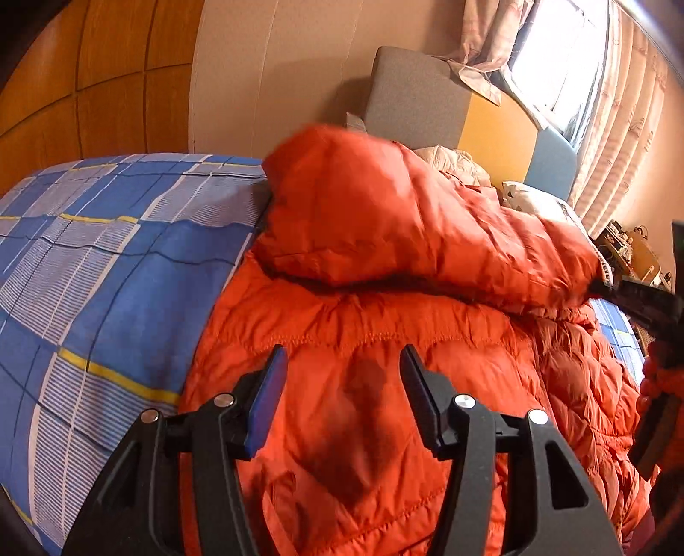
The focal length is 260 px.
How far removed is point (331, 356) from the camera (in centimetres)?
14.5

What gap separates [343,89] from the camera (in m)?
0.974

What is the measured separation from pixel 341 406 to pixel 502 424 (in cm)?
8.1

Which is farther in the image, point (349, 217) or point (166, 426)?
point (349, 217)

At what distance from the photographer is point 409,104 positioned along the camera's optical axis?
30.49 inches

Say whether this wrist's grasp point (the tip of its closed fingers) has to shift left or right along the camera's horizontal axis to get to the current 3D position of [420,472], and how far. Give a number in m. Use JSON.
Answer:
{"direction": "right", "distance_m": 0.039}

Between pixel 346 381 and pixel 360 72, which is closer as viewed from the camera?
pixel 346 381

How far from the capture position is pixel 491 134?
0.806 m

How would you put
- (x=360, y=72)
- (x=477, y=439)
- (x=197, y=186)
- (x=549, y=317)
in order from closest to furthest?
(x=477, y=439)
(x=549, y=317)
(x=197, y=186)
(x=360, y=72)

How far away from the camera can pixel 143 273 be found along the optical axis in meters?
0.171

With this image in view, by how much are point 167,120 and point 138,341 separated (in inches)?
52.56

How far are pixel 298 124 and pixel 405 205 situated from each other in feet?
4.061

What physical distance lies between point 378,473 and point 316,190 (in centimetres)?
16.9

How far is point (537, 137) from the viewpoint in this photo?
78.6 cm

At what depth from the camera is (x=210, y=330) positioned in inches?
5.65

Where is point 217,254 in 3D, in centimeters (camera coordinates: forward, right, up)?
(20.2, -10.3, 2.6)

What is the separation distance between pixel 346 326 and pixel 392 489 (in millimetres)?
99

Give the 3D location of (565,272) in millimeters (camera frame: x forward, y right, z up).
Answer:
(180, 210, 13)

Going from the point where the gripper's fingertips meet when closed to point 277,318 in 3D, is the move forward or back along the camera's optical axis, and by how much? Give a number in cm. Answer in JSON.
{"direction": "forward", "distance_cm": 2.6}

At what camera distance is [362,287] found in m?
0.188

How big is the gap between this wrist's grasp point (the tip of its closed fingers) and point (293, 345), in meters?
0.031

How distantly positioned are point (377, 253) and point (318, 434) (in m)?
0.110

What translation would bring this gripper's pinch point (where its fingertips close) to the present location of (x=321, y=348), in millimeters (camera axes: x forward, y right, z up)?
(18, -11, -1)

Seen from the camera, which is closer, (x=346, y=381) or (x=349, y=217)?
(x=346, y=381)

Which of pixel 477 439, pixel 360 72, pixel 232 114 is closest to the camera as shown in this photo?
pixel 477 439

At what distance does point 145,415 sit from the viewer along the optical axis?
0.061 m

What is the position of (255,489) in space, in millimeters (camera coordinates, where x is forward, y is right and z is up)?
(88, -38, -91)
